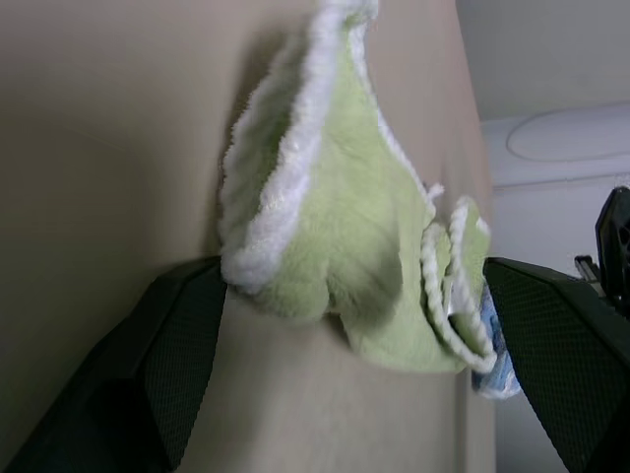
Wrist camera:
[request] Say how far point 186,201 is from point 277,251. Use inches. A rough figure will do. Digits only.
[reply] 1
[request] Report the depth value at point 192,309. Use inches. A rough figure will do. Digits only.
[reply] 3
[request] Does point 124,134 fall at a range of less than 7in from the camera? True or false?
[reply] True.
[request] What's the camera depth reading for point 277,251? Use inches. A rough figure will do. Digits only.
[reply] 3
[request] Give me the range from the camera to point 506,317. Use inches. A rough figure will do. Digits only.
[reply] 4
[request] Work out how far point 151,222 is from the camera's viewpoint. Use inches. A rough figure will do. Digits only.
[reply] 3
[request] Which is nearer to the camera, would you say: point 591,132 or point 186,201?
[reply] point 186,201
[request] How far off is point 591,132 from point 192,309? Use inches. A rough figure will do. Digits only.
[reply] 40
